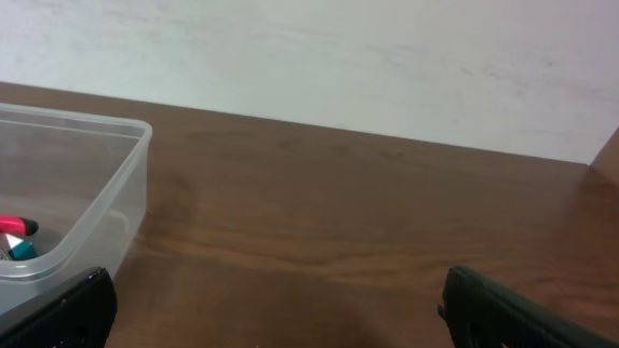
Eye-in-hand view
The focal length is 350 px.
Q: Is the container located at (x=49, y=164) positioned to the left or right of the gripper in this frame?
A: It's left for the container located at (x=49, y=164).
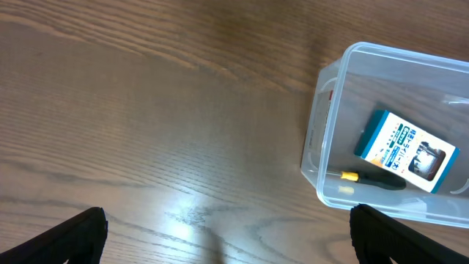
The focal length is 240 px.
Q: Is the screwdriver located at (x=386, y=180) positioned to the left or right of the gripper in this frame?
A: It's right for the screwdriver located at (x=386, y=180).
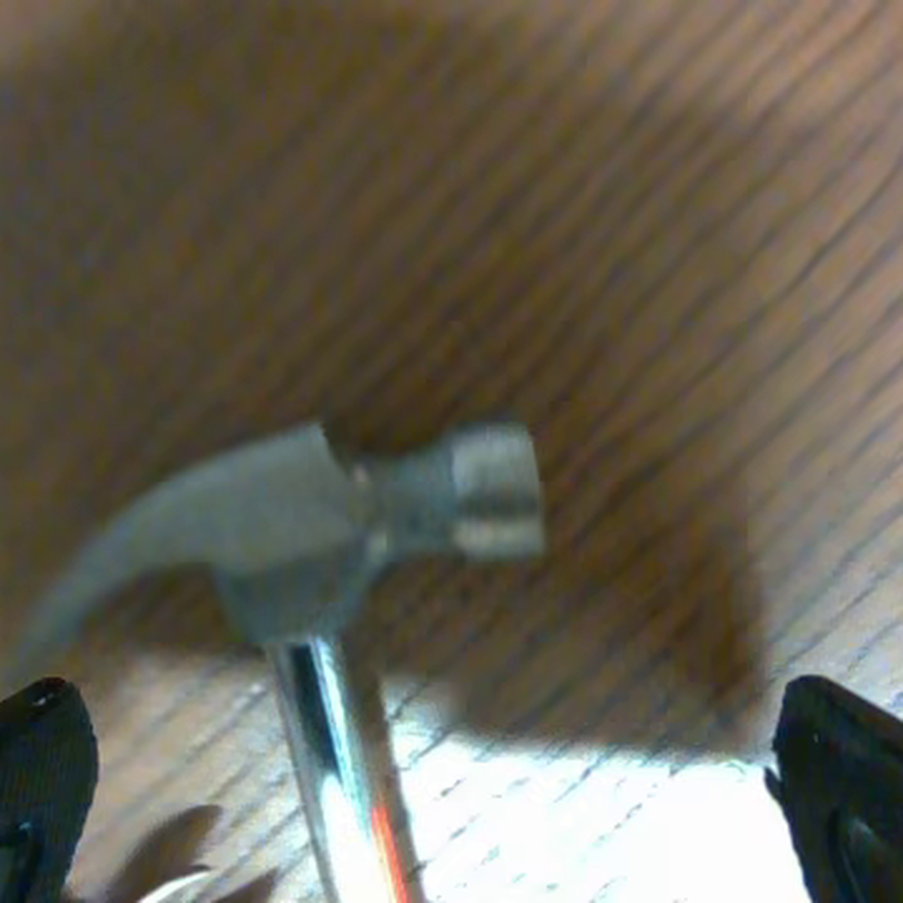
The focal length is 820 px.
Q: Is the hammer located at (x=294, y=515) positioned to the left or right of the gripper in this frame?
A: It's left for the hammer located at (x=294, y=515).
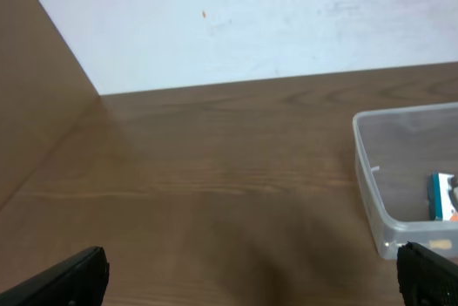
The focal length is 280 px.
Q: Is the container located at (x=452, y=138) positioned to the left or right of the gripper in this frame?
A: It's right for the container located at (x=452, y=138).
